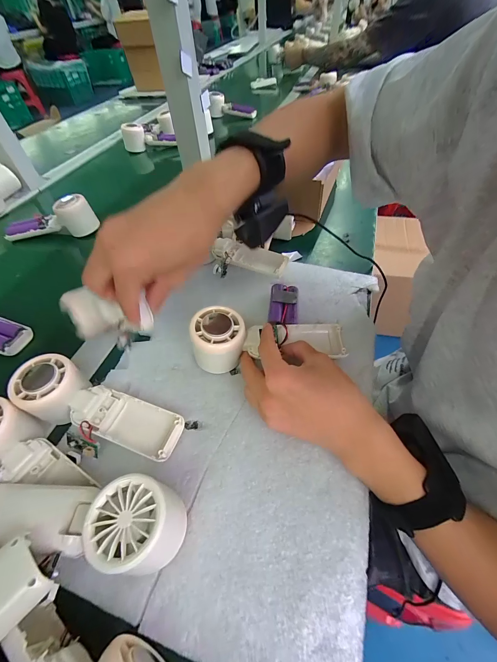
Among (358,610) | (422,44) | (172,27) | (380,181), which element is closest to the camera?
(358,610)

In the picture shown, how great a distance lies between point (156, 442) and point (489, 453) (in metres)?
0.270

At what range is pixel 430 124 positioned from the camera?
22.9 cm

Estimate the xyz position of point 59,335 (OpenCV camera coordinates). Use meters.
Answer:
(-0.355, 0.008, 0.528)

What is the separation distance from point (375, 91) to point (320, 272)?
7.94 inches

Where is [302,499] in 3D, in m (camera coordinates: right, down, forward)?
(0.044, 0.139, 0.231)

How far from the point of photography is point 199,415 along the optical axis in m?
0.284

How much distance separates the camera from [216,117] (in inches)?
36.60

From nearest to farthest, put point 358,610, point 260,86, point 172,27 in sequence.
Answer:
point 358,610, point 172,27, point 260,86

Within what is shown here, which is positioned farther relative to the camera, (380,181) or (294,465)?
(380,181)

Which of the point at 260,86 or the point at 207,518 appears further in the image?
the point at 260,86

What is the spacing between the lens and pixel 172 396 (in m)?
0.297

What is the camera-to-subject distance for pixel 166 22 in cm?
36.5

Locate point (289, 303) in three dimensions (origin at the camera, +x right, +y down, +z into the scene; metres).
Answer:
(0.050, -0.033, 0.343)

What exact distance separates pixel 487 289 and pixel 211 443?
27.0 centimetres

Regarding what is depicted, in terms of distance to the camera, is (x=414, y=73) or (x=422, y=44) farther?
(x=422, y=44)

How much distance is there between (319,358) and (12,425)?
0.281 metres

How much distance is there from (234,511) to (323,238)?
1.331ft

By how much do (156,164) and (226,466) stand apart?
856 millimetres

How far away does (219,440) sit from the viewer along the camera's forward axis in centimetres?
26.5

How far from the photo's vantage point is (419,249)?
112.4 centimetres

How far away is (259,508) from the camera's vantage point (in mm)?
229

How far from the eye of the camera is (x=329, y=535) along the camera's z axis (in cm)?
21.7
